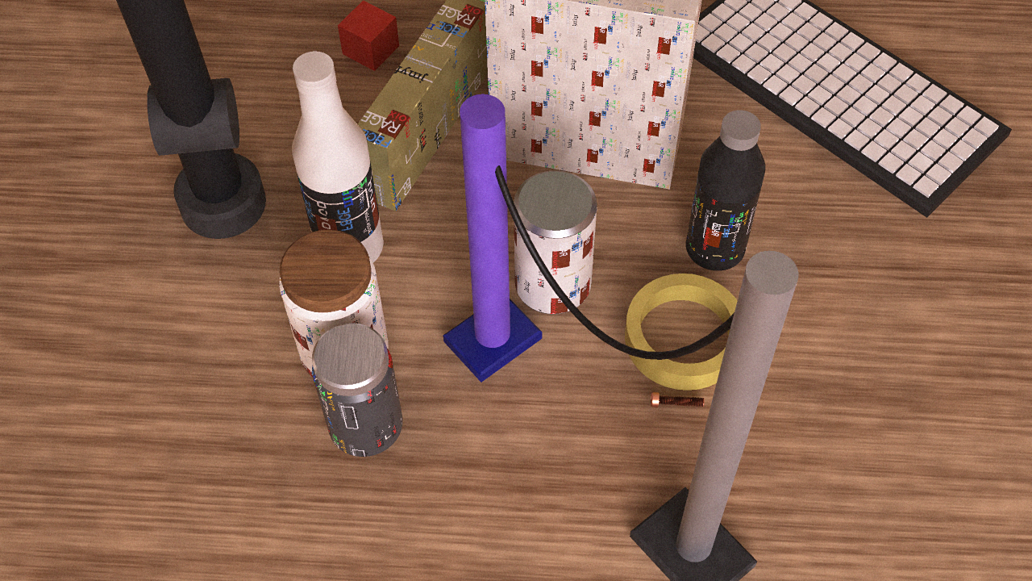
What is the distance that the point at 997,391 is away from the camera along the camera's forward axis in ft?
3.53

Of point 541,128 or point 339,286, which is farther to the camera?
point 541,128

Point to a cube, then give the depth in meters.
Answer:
[368, 35], 1.238 meters

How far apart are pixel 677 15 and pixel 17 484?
63.7 centimetres

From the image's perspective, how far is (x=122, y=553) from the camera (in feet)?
3.30

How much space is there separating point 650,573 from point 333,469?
0.26 meters

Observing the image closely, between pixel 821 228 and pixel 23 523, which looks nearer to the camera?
pixel 23 523

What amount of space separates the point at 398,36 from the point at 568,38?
0.951ft

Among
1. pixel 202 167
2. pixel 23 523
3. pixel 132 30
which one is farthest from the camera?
pixel 202 167

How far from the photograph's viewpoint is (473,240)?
95.8cm

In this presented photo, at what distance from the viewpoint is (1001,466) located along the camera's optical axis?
1.04 metres

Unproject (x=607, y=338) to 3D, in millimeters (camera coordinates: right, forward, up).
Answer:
(63, 896, -33)

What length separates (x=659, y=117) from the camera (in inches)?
43.63

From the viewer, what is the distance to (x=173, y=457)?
1.05 m

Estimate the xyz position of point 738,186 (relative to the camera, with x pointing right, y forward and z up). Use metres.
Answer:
(0.177, 1.040, 0.083)

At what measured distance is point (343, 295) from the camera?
0.98 metres

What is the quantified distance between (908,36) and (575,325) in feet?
1.54

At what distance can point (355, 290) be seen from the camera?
0.98 m
